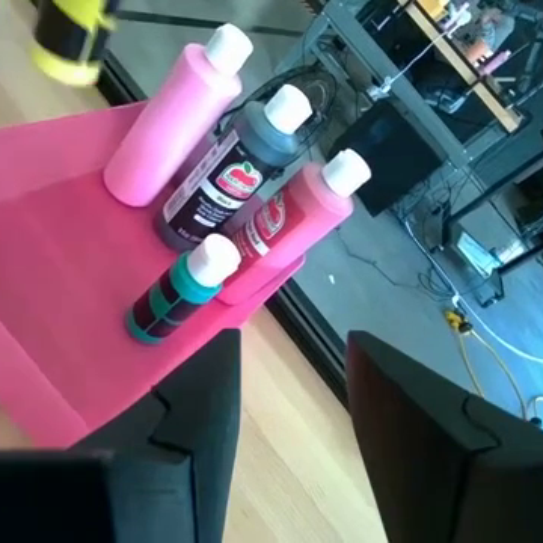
The real width of the tall pink bottle near [180, 115] is roughly 4 centimeters.
From the viewpoint of this photo, the tall pink bottle near [180, 115] is 35 centimeters away.
Straight-line distance, the pink tray near [21, 257] to the tall pink bottle near [180, 115]: 15 centimeters.
The camera is separated from the pink tray by 33 centimeters.
